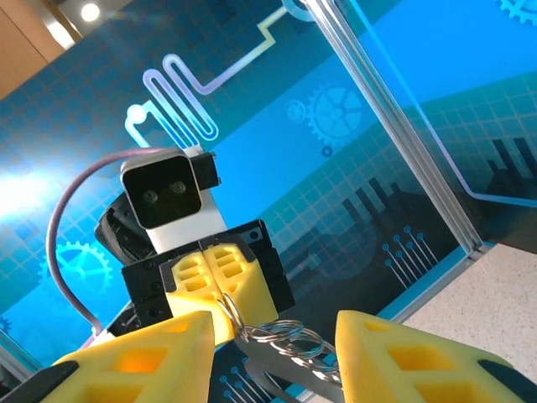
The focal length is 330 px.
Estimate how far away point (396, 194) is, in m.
0.839
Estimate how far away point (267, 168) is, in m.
0.779
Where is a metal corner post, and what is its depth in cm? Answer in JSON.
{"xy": [332, 24], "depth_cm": 73.1}
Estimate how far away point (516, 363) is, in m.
0.549
